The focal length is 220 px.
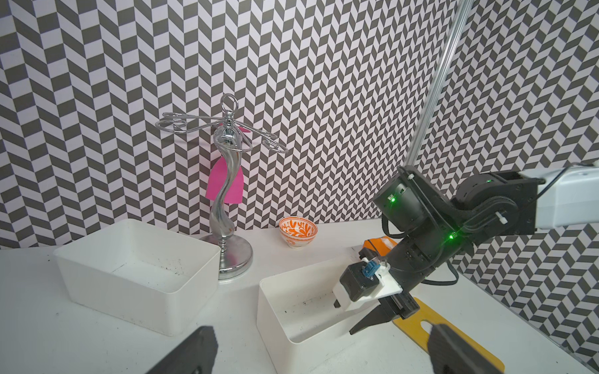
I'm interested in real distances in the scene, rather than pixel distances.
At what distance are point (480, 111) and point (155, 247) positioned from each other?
1005 millimetres

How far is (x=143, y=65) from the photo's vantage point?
490 mm

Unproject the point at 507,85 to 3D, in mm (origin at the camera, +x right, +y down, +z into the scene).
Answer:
(629, -288, 665)

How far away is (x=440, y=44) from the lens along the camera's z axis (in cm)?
79.7

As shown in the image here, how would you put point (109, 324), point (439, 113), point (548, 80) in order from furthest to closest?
1. point (439, 113)
2. point (548, 80)
3. point (109, 324)

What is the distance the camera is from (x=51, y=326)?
358 mm

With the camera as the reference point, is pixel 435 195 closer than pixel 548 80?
Yes

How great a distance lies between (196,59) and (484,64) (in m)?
0.848

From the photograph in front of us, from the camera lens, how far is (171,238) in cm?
47.3

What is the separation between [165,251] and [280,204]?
0.355 metres

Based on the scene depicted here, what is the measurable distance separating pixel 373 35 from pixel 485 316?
77.7cm

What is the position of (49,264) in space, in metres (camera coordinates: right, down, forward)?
(-0.492, 0.145, 0.459)

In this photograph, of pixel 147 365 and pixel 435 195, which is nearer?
pixel 435 195

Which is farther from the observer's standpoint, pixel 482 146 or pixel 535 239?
pixel 482 146

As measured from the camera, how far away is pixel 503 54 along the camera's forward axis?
2.221ft

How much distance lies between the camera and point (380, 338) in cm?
41.7

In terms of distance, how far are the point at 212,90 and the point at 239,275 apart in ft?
1.354

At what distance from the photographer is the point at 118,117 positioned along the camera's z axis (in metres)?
0.503

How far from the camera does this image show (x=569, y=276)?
534 mm

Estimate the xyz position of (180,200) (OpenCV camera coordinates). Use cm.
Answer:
(-31.5, 3.7, 61.1)

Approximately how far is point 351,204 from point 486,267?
0.488 meters

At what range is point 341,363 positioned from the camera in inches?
14.29

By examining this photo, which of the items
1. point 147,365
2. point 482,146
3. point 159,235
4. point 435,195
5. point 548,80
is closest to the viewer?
point 435,195
